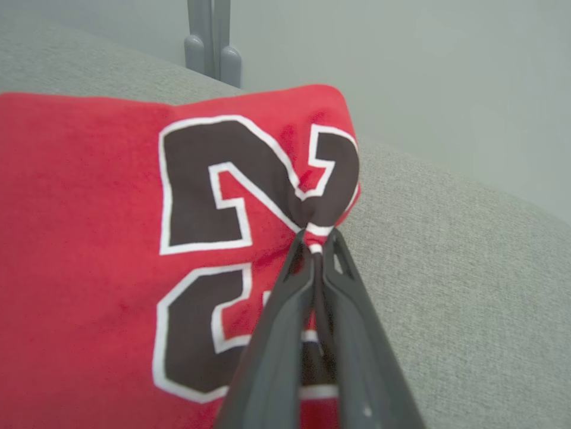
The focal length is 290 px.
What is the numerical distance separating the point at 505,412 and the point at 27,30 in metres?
0.45

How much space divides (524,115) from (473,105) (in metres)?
0.09

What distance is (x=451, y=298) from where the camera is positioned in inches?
7.11

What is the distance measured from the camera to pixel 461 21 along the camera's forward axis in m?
0.40

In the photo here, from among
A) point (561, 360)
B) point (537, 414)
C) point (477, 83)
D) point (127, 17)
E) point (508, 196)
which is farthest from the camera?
point (127, 17)

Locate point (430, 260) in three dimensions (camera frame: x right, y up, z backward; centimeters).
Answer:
(10.1, -3.2, -19.5)

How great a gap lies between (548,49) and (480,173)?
24.2 centimetres

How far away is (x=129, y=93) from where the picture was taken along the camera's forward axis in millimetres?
231

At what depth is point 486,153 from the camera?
1.757 ft

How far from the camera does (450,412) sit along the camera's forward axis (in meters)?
0.14

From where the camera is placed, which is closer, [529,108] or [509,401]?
[509,401]

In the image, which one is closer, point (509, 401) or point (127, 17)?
point (509, 401)

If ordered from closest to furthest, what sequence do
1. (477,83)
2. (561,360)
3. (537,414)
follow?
1. (537,414)
2. (561,360)
3. (477,83)

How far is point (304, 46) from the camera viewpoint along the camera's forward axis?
0.50 m

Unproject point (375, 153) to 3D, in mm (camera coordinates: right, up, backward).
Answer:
(82, 55, -261)

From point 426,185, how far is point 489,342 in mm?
130

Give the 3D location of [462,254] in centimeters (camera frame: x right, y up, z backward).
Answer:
(13.0, -3.0, -20.5)

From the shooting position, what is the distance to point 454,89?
470 mm

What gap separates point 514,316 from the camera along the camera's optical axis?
0.601ft

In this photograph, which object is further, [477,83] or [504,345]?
[477,83]

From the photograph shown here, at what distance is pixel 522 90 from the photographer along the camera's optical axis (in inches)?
17.19

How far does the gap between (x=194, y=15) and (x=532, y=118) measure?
0.61 m

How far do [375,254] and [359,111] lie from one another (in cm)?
43.9
